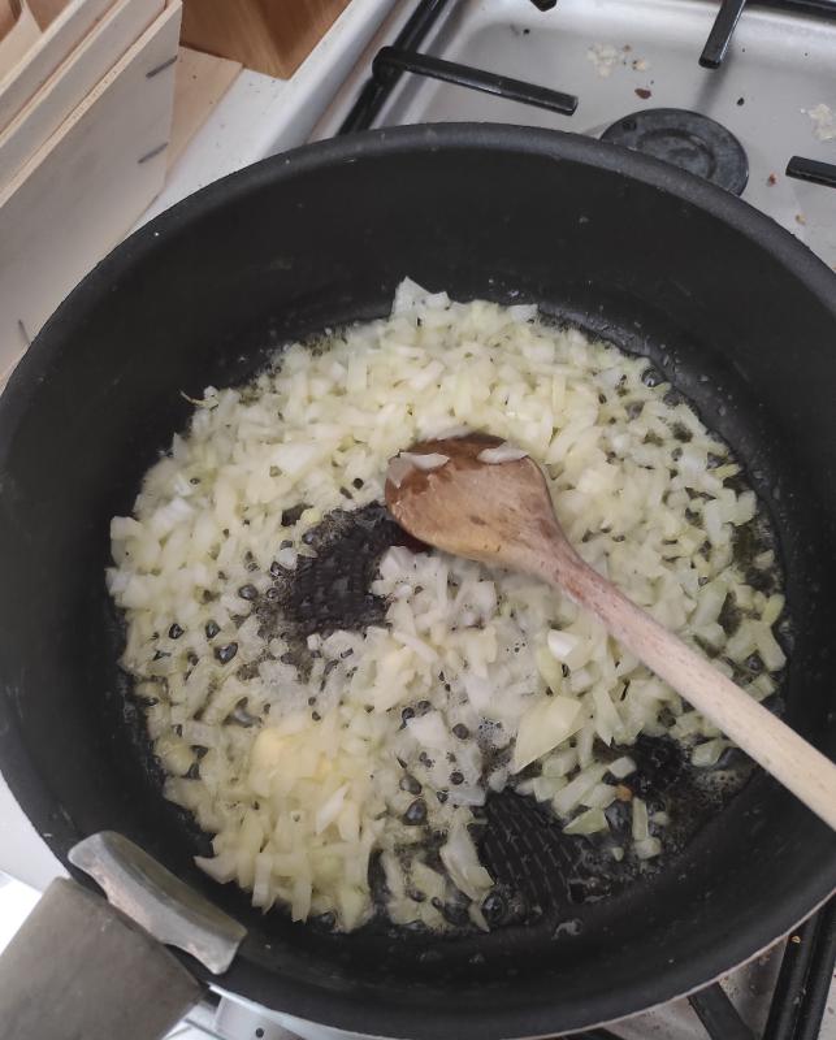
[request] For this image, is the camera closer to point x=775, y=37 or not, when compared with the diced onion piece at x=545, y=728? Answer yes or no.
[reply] no
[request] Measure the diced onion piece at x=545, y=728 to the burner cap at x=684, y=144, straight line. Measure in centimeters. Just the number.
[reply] 22.1
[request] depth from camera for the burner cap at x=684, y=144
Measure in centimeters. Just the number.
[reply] 51.9
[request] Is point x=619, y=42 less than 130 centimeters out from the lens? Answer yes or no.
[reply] yes
